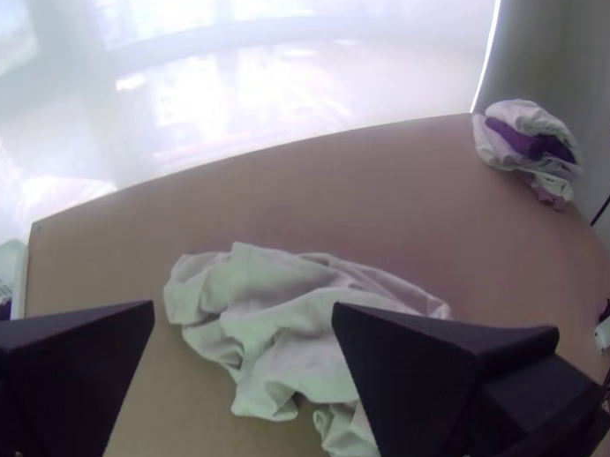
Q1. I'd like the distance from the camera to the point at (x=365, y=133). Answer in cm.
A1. ~63.4 cm

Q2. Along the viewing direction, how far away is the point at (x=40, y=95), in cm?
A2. ~41.0 cm

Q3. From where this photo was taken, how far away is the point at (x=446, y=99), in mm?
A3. ~984 mm

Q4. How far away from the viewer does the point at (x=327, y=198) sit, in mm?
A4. ~494 mm

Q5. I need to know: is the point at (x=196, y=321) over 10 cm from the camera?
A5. Yes

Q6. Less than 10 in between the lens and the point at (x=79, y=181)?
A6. No

